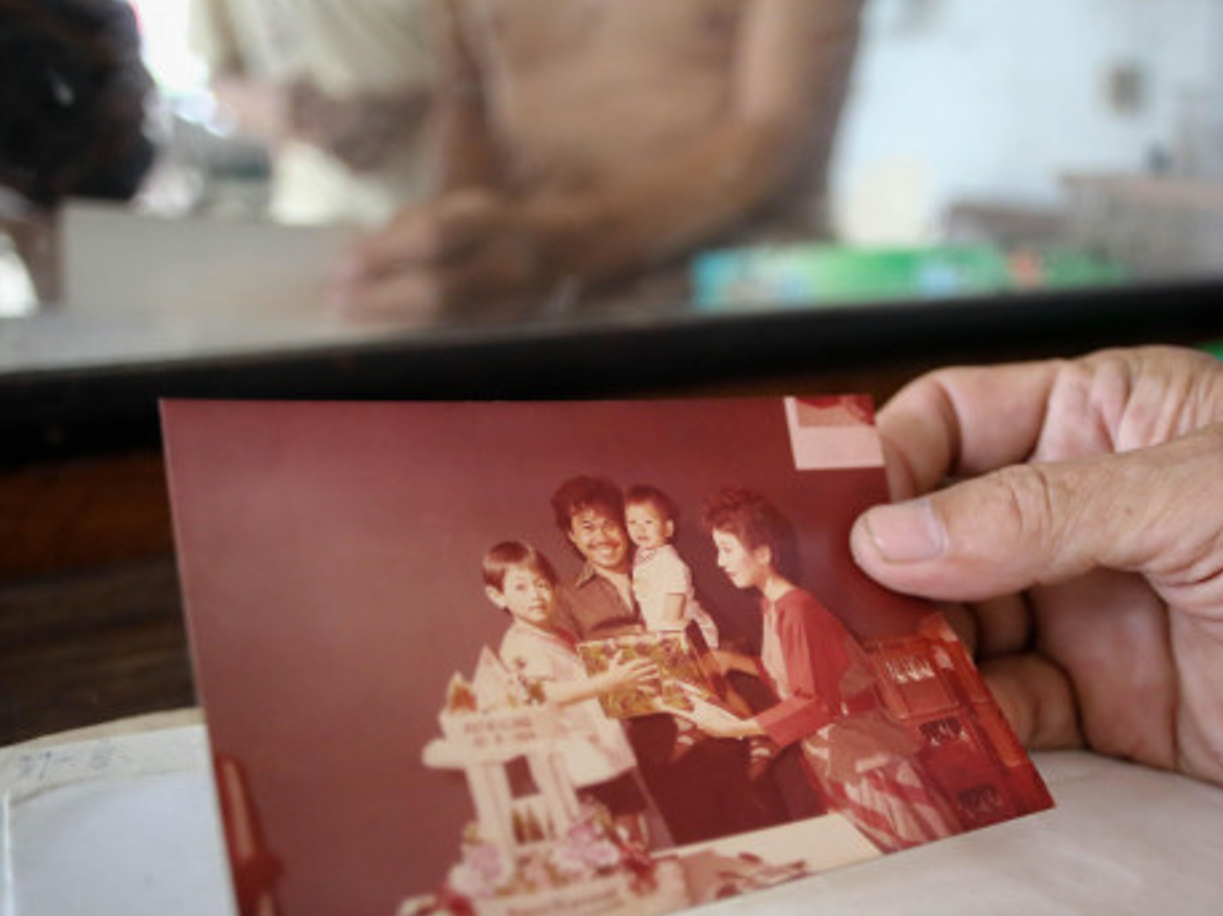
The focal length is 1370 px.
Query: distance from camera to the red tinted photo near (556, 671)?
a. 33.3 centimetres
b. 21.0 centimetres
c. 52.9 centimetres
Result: b. 21.0 centimetres
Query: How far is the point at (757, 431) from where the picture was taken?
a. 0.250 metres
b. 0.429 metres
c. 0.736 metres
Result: a. 0.250 metres
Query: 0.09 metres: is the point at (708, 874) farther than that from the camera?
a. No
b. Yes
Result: b. Yes
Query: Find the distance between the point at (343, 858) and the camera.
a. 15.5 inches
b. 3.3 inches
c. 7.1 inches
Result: c. 7.1 inches
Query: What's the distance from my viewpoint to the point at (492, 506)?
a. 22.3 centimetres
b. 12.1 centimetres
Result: a. 22.3 centimetres
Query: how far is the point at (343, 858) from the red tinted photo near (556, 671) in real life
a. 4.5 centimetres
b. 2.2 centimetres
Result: a. 4.5 centimetres
